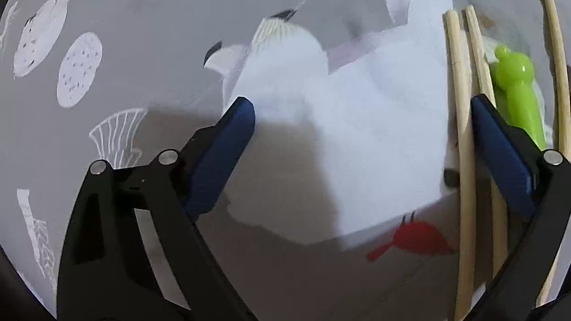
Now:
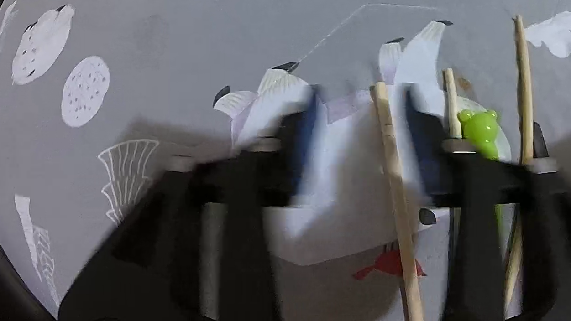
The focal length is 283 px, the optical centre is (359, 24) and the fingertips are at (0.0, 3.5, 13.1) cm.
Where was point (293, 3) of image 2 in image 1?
out of view
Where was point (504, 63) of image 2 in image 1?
[527, 0]
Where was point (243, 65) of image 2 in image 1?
[236, 18]
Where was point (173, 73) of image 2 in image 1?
[164, 36]
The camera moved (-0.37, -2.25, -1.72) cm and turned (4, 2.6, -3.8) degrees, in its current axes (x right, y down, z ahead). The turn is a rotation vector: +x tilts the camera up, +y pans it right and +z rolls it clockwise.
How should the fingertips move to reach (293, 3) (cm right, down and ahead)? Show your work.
Match in image 1: out of view, so can't triangulate
Depth ≈ 18.8 cm
Right of the camera = (x − centre x) × depth / focal length = (293 − 359) × 18.8 / 283 = -4.4 cm
Down from the camera = (y − centre y) × depth / focal length = (3 − 24) × 18.8 / 283 = -1.4 cm
Offset = (right, down, depth) − fingertips = (-4.4, -1.4, 18.8) − (0.0, 3.5, 13.1) = (-4.4, -4.9, 5.7) cm
Is that point where the fingertips would close? no
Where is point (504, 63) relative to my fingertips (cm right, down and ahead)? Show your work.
Match in image 1: (527, 0)
Lens distortion: too large to triangulate
Depth ≈ 16.3 cm
Right of the camera ≈ 9.3 cm
Down from the camera ≈ 2.5 cm
Offset = (right, down, depth) − fingertips = (9.3, 2.5, 16.3) − (0.0, 3.5, 13.1) = (9.3, -1.0, 3.2) cm
Is that point where the fingertips would close? no
